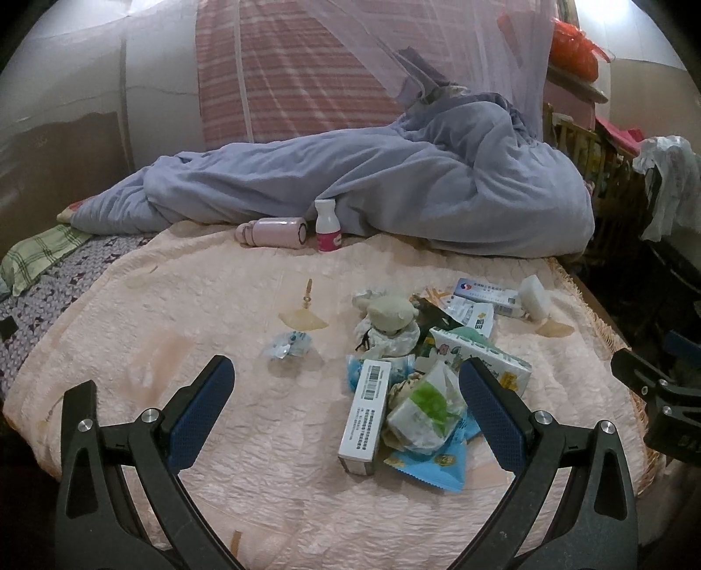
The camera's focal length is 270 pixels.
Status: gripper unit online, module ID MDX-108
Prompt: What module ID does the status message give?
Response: The module ID is MDX-108.

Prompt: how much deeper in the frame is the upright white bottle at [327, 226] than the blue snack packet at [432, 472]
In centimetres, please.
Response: 33.5 cm

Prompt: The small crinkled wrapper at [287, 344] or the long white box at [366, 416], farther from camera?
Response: The small crinkled wrapper

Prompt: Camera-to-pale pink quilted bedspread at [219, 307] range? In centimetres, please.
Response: 40.4 cm

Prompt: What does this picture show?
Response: It shows a bed with a pile of boxes and wrappers on it, seen from behind black gripper jaws.

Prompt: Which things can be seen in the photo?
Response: A bed cover, a bunched-up blanket, bottles, small boxes, wrappers, a net and black gripper jaws are in view.

